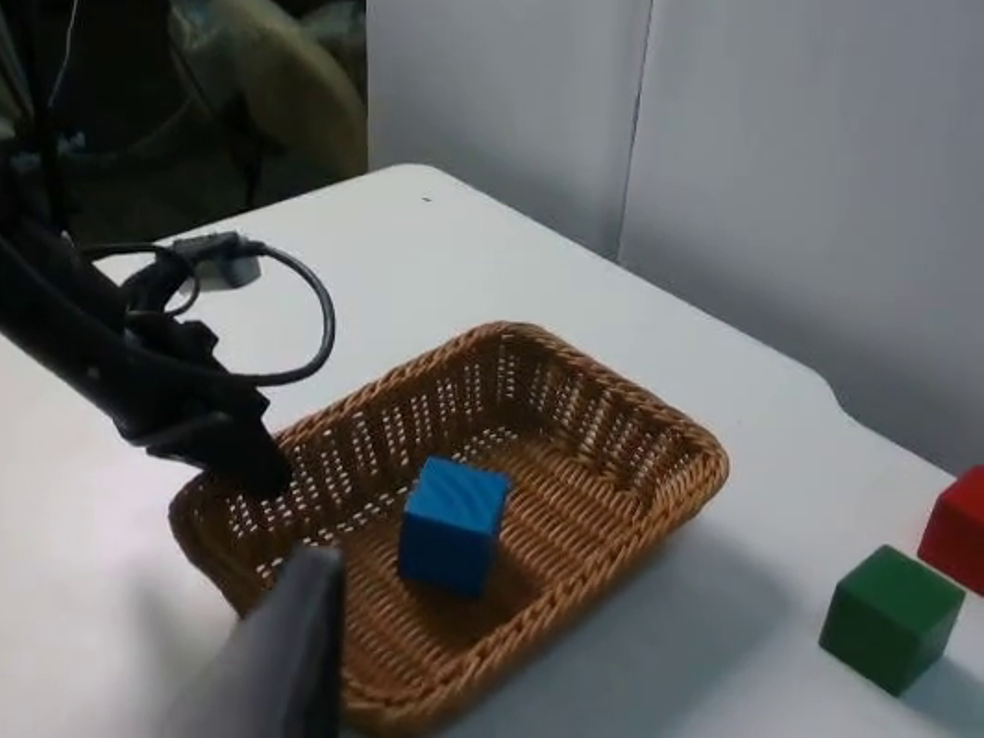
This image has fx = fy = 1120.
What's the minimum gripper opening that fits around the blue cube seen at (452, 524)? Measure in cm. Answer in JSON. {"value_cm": 5.3}
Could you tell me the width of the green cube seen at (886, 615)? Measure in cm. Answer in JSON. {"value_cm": 6.8}
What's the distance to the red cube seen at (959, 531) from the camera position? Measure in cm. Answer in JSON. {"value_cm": 67.3}
